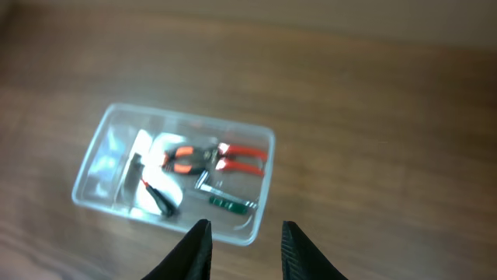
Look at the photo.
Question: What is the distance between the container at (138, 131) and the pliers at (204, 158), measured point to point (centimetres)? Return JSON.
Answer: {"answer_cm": 16.0}

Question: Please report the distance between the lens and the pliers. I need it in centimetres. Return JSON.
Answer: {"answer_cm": 49.7}

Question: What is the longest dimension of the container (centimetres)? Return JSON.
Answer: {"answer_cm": 32.7}

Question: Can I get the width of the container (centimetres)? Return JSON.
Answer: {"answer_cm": 23.3}

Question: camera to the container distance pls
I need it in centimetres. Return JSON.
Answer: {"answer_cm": 53.3}

